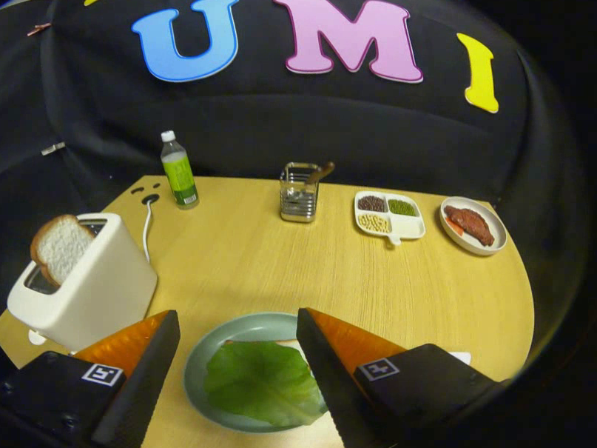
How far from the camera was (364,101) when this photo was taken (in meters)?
0.535

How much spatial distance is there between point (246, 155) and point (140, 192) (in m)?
0.375

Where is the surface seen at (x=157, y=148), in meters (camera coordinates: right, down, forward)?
(-0.450, -0.290, 0.665)

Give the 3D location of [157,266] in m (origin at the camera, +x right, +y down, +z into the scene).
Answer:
(-0.270, 0.098, 0.409)

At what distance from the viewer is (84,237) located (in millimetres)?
212

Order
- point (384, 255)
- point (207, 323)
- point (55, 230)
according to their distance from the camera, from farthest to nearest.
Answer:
point (384, 255) > point (207, 323) > point (55, 230)

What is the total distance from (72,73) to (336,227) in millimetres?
1053

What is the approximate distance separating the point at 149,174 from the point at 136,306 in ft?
2.187

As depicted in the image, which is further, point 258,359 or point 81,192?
point 81,192

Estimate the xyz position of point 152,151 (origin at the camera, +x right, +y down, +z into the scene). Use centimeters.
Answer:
(-47.8, -28.6, 67.6)

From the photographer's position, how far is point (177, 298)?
13.92 inches

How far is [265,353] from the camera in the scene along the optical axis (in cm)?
25.6

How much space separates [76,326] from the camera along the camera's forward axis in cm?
14.9

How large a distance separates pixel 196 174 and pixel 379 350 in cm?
77.6

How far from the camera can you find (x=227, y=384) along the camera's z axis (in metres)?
0.217

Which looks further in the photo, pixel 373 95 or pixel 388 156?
pixel 388 156

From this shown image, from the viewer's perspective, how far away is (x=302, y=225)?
1.686 feet

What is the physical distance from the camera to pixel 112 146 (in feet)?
2.124

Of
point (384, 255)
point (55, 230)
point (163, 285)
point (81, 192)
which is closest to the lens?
point (55, 230)

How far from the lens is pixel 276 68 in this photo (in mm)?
486

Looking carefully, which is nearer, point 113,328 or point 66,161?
point 113,328

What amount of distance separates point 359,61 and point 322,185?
0.397 m

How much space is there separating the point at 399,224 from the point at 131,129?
846mm
